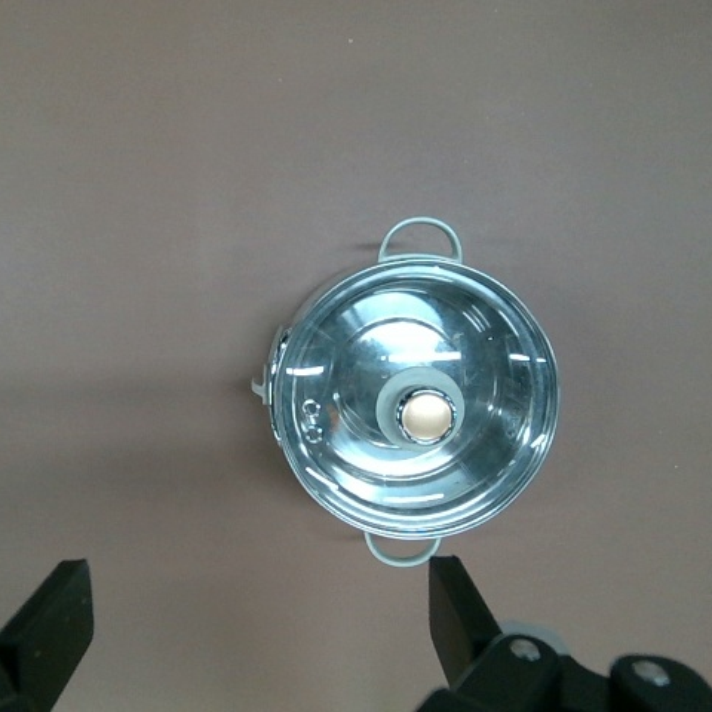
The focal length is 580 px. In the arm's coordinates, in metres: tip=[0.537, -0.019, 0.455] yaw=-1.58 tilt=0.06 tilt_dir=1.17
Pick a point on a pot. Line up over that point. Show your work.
Pot: pixel (408, 389)
Going straight down, the gripper lands at: (303, 387)
Error right in the image ~ 0.084 m
Error up in the image ~ 0.008 m
Image right, in the arm's axes = (cos(yaw), sin(yaw)) = (cos(-1.58), sin(-1.58)) = (-0.009, -1.000)
Image up, in the arm's axes = (-sin(yaw), cos(yaw)) = (1.000, -0.009)
Move = error right * image right + error up * image up = 0.084 * (-0.009, -1.000) + 0.008 * (1.000, -0.009) = (0.007, -0.084) m
Goal = tip + move = (0.537, -0.019) + (0.007, -0.084) = (0.544, -0.103) m
Length of the move = sqrt(0.007**2 + (-0.084)**2) = 0.084 m
Lined up before moving (within 0.02 m)? 0.084 >= 0.02, so no
